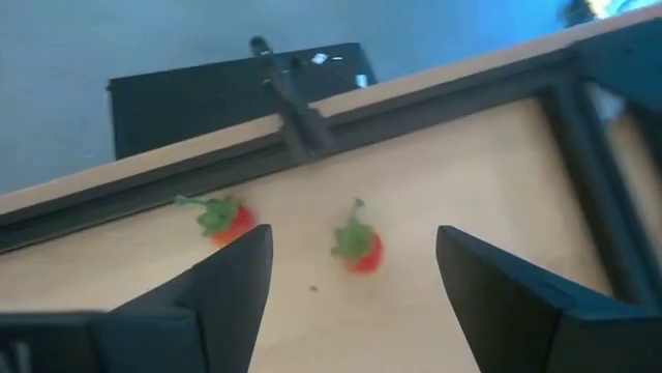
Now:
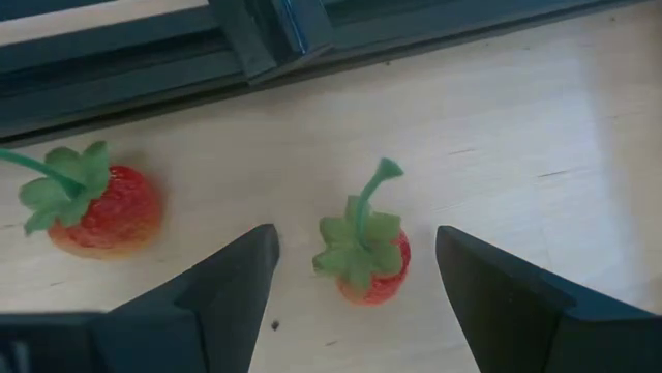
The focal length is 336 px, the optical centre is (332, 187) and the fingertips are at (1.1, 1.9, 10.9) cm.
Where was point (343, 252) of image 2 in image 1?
[344, 243]
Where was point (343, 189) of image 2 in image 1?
[345, 213]
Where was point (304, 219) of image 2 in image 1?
[326, 229]
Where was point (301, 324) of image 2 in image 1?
[329, 289]
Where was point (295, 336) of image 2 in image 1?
[327, 295]
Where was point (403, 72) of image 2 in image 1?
[378, 151]
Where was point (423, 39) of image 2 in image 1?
[387, 136]
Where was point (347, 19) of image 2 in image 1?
[349, 129]
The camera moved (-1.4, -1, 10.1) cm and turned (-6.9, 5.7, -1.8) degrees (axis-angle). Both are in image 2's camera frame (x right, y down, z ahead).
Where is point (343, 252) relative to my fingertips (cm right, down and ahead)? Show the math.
Same point in image 1: (344, 243)
Lens distortion: small
Corrected for the turn = (344, 243) rotated by (6.9, -5.7, 1.8) degrees = (309, 202)
Parallax in y = 202 - 252 = -50 px
Pixels from centre = 202 - 187 = 15 px
Depth = (focal length × move down - pixels from centre × move ahead) / parallax = (336 × (-1) - 15 × 10.1) / (-50) = (-336 - 151.5) / (-50) = -487.5 / (-50) = 9.8 cm
Right of the camera = (x - centre x) × depth / focal length = (343 - 332) × 9.8 / 336 = 0.3 cm
Down from the camera = (y - centre y) × depth / focal length = (252 - 187) × 9.8 / 336 = 1.9 cm
Offset = (right, down, depth) - fingertips = (0.3, 1.9, 9.8) - (1.1, 1.9, 10.9) = (-0.8, 0.0, -1.1) cm
Is that point where the fingertips would close? yes
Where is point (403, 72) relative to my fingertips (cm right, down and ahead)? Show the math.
Same point in image 1: (378, 151)
Lens distortion: small
Corrected for the turn = (378, 151) rotated by (6.9, -5.7, 1.8) degrees = (347, 111)
Parallax in x = 347 - 403 = -56 px
Pixels from centre = 347 - 332 = 15 px
Depth = (focal length × move right - pixels from centre × move ahead) / parallax = (336 × (-1.4) - 15 × 10.1) / (-56) = (-470.4 - 151.5) / (-56) = -621.9 / (-56) = 11.1 cm
Right of the camera = (x - centre x) × depth / focal length = (403 - 332) × 11.1 / 336 = 2.3 cm
Down from the camera = (y - centre y) × depth / focal length = (72 - 187) × 11.1 / 336 = -3.8 cm
Offset = (right, down, depth) - fingertips = (2.3, -3.8, 11.1) - (1.1, 1.9, 10.9) = (1.2, -5.7, 0.2) cm
Is that point where the fingertips would close? no
